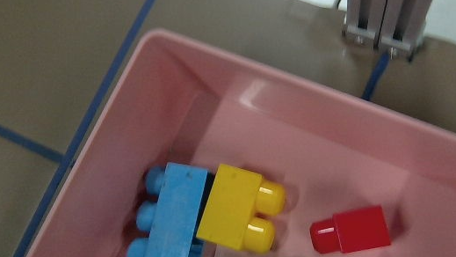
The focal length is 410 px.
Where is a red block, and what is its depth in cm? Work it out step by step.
Location: (353, 231)
Opposite edges: (311, 238), (386, 224)
Size in the image = √((386 - 311)² + (238 - 224)²) = 76 px
Physical size ≈ 6.2 cm
Distance = focal length × physical size / size in the image = 410 × 6.2 / 76 = 33.4 cm
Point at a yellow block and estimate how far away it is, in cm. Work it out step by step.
Location: (242, 194)
Opposite edges: (231, 247), (254, 172)
Size in the image = √((254 - 231)² + (247 - 172)²) = 78 px
Physical size ≈ 6.3 cm
Distance = focal length × physical size / size in the image = 410 × 6.3 / 78 = 33.1 cm
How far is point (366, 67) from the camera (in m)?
0.369
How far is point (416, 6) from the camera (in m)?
0.318
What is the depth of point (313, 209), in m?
0.357
